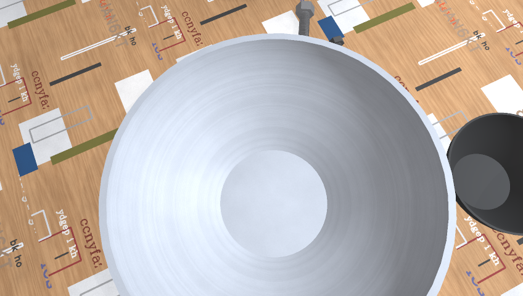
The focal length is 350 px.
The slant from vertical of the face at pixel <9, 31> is 90°.
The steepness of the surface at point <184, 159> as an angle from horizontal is 41°.
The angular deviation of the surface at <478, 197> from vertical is 90°.
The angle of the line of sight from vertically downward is 17°.
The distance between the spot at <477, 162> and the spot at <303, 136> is 15 cm.
